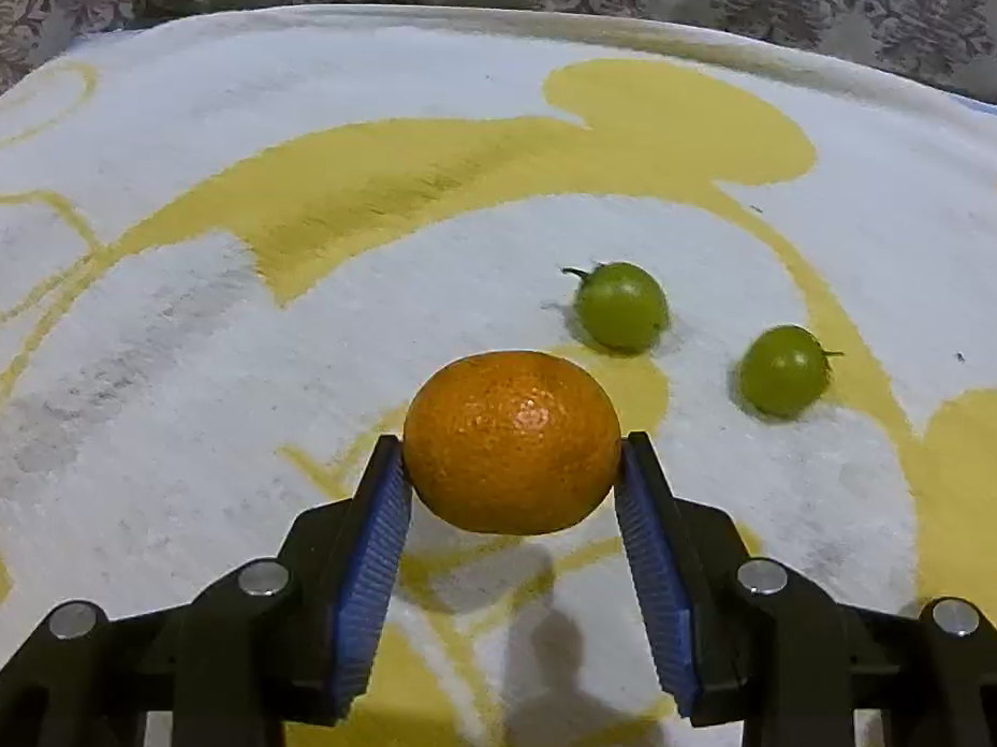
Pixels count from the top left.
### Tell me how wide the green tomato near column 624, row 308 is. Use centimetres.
3.0 centimetres, roughly.

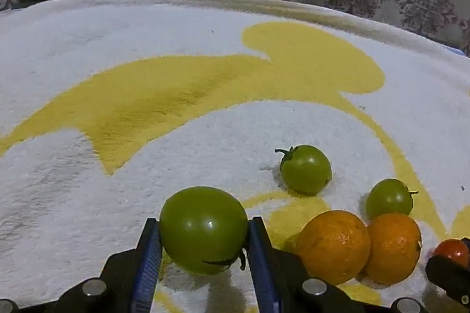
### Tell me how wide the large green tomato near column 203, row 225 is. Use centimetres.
3.1 centimetres, roughly.

